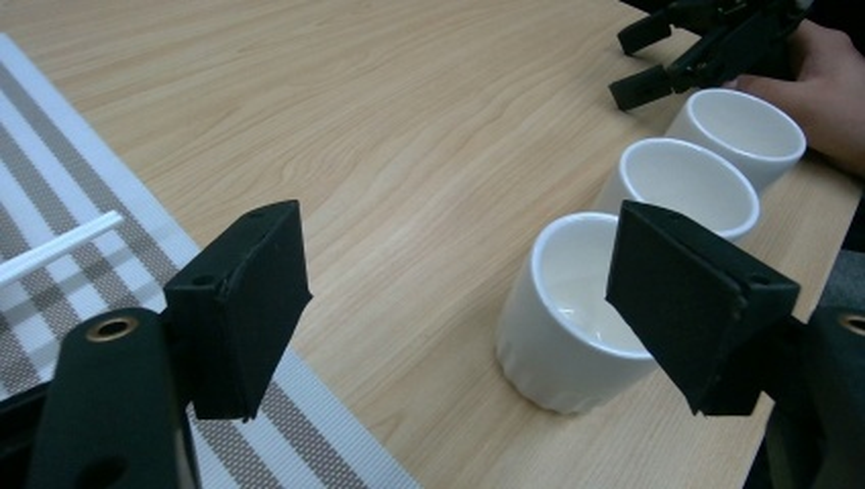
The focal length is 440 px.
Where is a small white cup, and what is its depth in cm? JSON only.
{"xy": [672, 174], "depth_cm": 22.4}
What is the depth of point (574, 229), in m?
0.178
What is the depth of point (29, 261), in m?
0.184
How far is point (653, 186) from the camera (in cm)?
22.9
